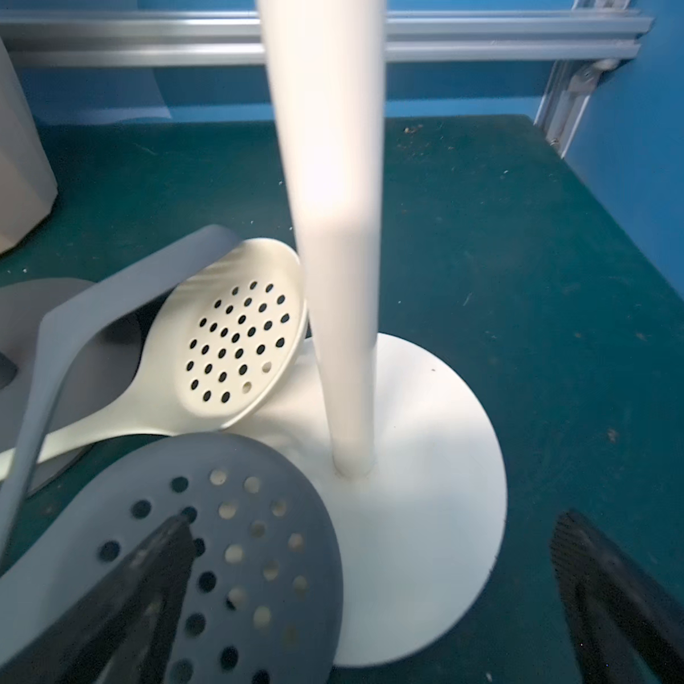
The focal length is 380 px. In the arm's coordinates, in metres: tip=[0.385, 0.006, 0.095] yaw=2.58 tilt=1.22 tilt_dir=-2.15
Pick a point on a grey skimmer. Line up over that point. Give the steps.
Grey skimmer: pixel (226, 532)
Going straight down, the gripper lands at: (355, 598)
Offset right in the image ≈ -0.045 m
Offset up in the image ≈ 0.011 m
Image right, in the arm's axes = (cos(yaw), sin(yaw)) = (cos(2.58), sin(2.58)) = (-0.846, 0.533)
Image up, in the arm's axes = (-sin(yaw), cos(yaw)) = (-0.533, -0.846)
Move = offset right * image right + offset up * image up = -0.045 * (-0.846, 0.533) + 0.011 * (-0.533, -0.846) = (0.032, -0.033) m
Goal = tip + move = (0.385, 0.006) + (0.032, -0.033) = (0.417, -0.027) m
Length of the move = sqrt(0.032^2 + (-0.033)^2) = 0.046 m
Lined up before the move (within 0.02 m)? 0.046 >= 0.02, so no
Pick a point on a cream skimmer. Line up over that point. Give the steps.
Cream skimmer: pixel (240, 344)
Going straight down, the gripper lands at: (355, 598)
Offset right in the image ≈ -0.059 m
Offset up in the image ≈ 0.093 m
Image right, in the arm's axes = (cos(yaw), sin(yaw)) = (cos(2.58), sin(2.58)) = (-0.846, 0.533)
Image up, in the arm's axes = (-sin(yaw), cos(yaw)) = (-0.533, -0.846)
Move = offset right * image right + offset up * image up = -0.059 * (-0.846, 0.533) + 0.093 * (-0.533, -0.846) = (0.000, -0.110) m
Goal = tip + move = (0.385, 0.006) + (0.000, -0.110) = (0.385, -0.104) m
Length of the move = sqrt(0.000^2 + (-0.110)^2) = 0.110 m
Lined up before the move (within 0.02 m)? 0.110 >= 0.02, so no
